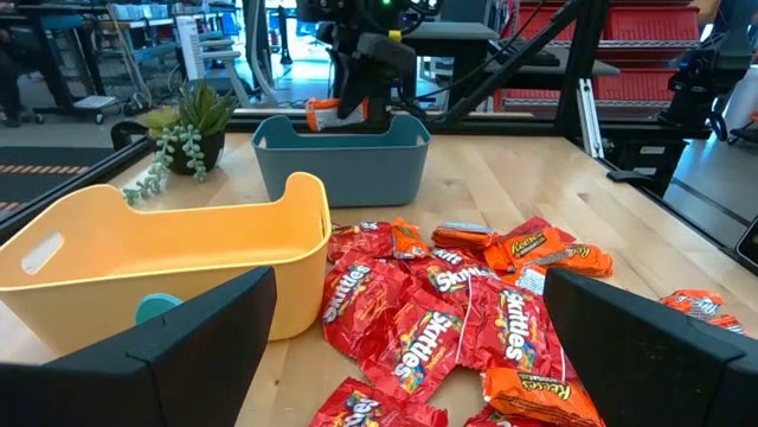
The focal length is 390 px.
1. How far away from the fingertips is the red candy packet at (406, 361) (cm)? Reply in plain English.
Distance from the claw tips to the red candy packet at (406, 361) is estimated at 16.2 cm.
2. Does the hand's line of travel pass the teal bin at (367, 166) at a distance of 2 cm or less?
No.
3. In this image, is the yellow bin at (98, 254) less than 50 cm from the tips of the fingers?
Yes.
4. How far ahead of the fingertips is the teal bin at (367, 166), measured along the gripper's pointing direction (cm)? Reply in plain English.
The forward distance from the fingertips along the gripper's axis to the teal bin at (367, 166) is 32.1 cm.
